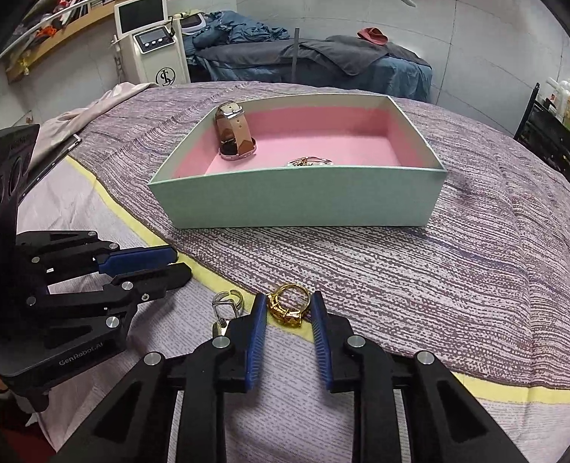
Query: Camera distance of the tan-strapped watch at x=233, y=136?
A. 22.5 centimeters
B. 33.2 centimeters
Result: A
Query: Could you estimate how far the spot at pixel x=246, y=409 is from the camera?
A. 3.9 centimeters
B. 8.5 centimeters
Result: B
Query: Pick the farther one: the spot at pixel x=461, y=101 or the mint box at x=290, y=201.
A. the spot at pixel x=461, y=101
B. the mint box at x=290, y=201
Result: A
Query: Depth reading at the purple striped bedspread at x=459, y=267?
A. 5.7 centimeters
B. 25.3 centimeters
C. 12.0 centimeters
D. 53.2 centimeters
Result: C
Query: Tell me how far into the scene the spot at pixel x=175, y=63 sits, measured from the camera.
A. 248.6 centimeters
B. 159.9 centimeters
C. 102.9 centimeters
Result: C
Query: Which one is farther, camera-wise: the spot at pixel x=389, y=99 or the spot at pixel x=297, y=257?
A. the spot at pixel x=389, y=99
B. the spot at pixel x=297, y=257
Result: A
